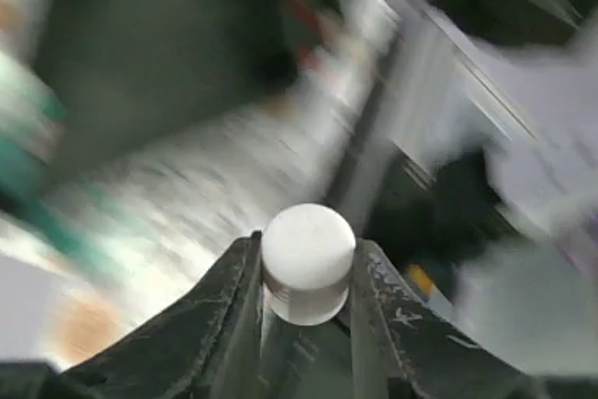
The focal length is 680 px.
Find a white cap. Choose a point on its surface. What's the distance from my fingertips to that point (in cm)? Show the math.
Where the fingertips would meet: pixel (304, 254), depth ≈ 14.9 cm
White cap: pixel (309, 241), depth ≈ 13.8 cm
Forward = object depth - fingertip depth = 13.8 - 14.9 = -1.1 cm
Right of the fingertips ≈ 0.1 cm
Down from the fingertips ≈ -0.4 cm
Distance = sqrt(forward^2 + right^2 + down^2) = sqrt((-1.1)^2 + 0.1^2 + (-0.4)^2) = 1.2 cm
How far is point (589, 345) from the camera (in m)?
0.771
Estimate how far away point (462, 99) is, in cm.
78.7
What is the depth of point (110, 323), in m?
0.429
